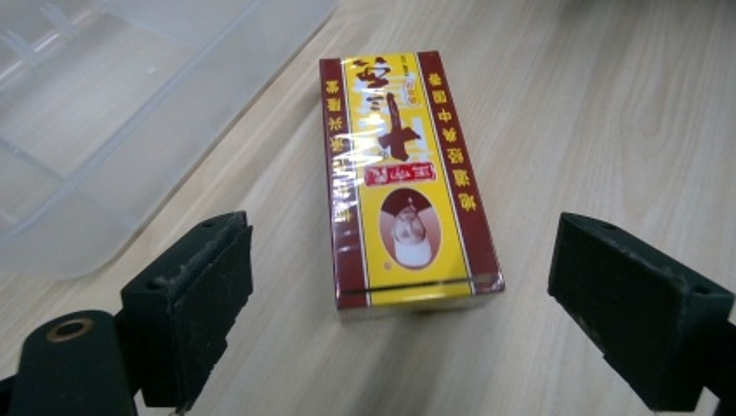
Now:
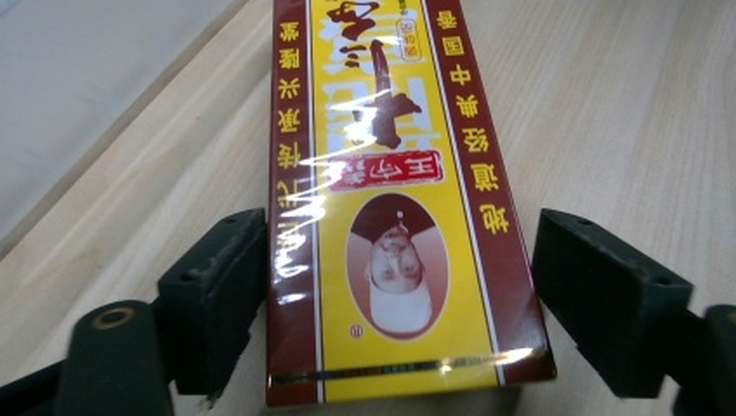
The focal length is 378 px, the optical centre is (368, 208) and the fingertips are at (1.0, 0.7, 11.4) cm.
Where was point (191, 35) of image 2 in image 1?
[257, 88]
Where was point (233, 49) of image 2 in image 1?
[284, 95]
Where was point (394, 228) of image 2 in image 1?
[407, 208]
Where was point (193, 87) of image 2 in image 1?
[258, 122]
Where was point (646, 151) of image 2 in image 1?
[569, 165]
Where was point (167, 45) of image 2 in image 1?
[243, 94]
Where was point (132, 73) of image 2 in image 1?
[222, 113]
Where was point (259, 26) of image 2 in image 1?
[301, 80]
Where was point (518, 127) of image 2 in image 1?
[484, 148]
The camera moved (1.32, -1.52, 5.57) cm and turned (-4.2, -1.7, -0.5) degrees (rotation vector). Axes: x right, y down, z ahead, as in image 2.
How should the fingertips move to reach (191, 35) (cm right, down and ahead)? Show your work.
Same point in image 1: (257, 88)
Lens distortion: small
Without the rotation = (257, 88) rotated by (4.2, 1.7, 0.5) degrees = (268, 57)
Shift in x = 268 - 191 = 77 px
Pixels from centre = 268 - 368 = -100 px
Depth = (focal length · move right - pixels from centre · move ahead) / shift = (378 · 1.32 - (-100) · 5.57) / 77 = (498.96 - (-557)) / 77 = 1055.96 / 77 = 13.7 cm
Right of the camera = (x - centre x) · depth / focal length = (191 - 368) · 13.7 / 378 = -6.4 cm
Down from the camera = (y - centre y) · depth / focal length = (35 - 208) · 13.7 / 378 = -6.3 cm
Offset = (right, down, depth) - fingertips = (-6.4, -6.3, 13.7) - (1.0, 0.7, 11.4) = (-7.4, -7.0, 2.3) cm
Between the fingers? no
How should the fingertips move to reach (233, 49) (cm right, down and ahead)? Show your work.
Same point in image 1: (284, 95)
Lens distortion: small
Without the rotation = (284, 95) rotated by (4.2, 1.7, 0.5) degrees = (295, 64)
Shift in x = 295 - 233 = 62 px
Pixels from centre = 295 - 368 = -73 px
Depth = (focal length · move right - pixels from centre · move ahead) / shift = (378 · 1.32 - (-73) · 5.57) / 62 = (498.96 - (-406.61)) / 62 = 905.57 / 62 = 14.6 cm
Right of the camera = (x - centre x) · depth / focal length = (233 - 368) · 14.6 / 378 = -5.2 cm
Down from the camera = (y - centre y) · depth / focal length = (49 - 208) · 14.6 / 378 = -6.1 cm
Offset = (right, down, depth) - fingertips = (-5.2, -6.1, 14.6) - (1.0, 0.7, 11.4) = (-6.2, -6.8, 3.2) cm
Between the fingers? no
